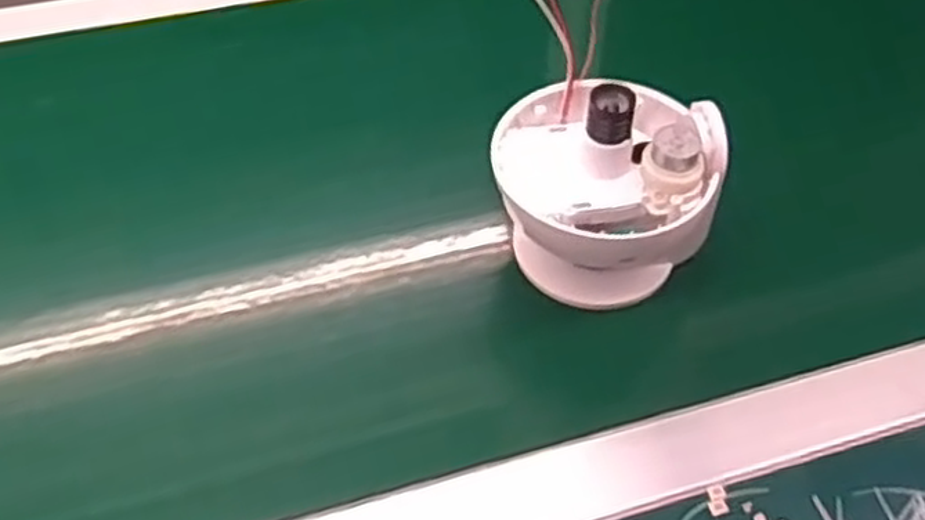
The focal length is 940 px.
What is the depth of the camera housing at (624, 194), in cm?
50.0
